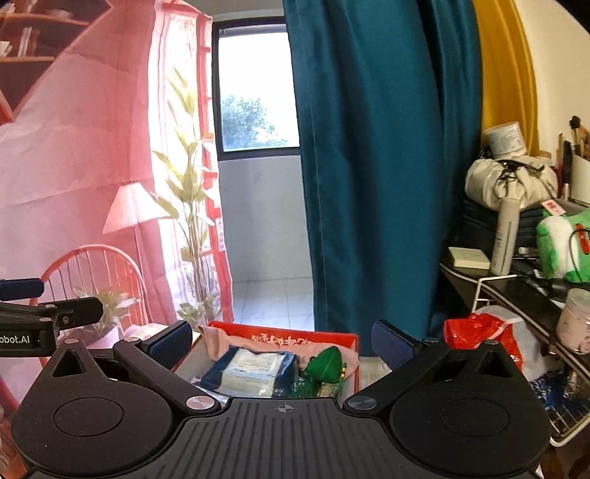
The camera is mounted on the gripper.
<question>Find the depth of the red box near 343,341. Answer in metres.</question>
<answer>0.495</answer>
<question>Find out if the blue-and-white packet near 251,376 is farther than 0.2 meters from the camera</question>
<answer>Yes.</answer>
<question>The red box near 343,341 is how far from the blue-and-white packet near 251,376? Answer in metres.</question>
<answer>0.186</answer>
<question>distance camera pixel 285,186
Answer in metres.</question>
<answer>2.044</answer>
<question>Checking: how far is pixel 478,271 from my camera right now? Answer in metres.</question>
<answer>0.443</answer>
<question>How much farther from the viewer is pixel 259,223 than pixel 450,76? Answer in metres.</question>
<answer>1.723</answer>
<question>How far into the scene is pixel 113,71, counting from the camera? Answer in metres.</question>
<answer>0.524</answer>
